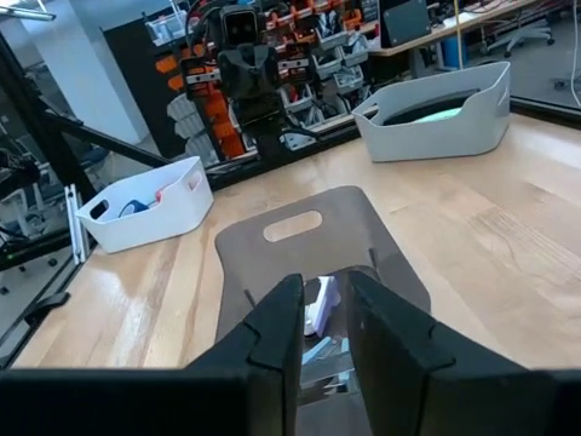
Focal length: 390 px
Estimate depth: point x=421, y=103.
a) 14.3cm
b) 29.4cm
c) 124.9cm
d) 60.6cm
d)
Check whether point x=253, y=296 lies at a greater depth than point x=410, y=21.
a) No
b) Yes
a)
Can you tell how far point x=139, y=280 is from the camera?
a) 185.4cm
b) 52.2cm
c) 98.4cm
d) 349.4cm
b)
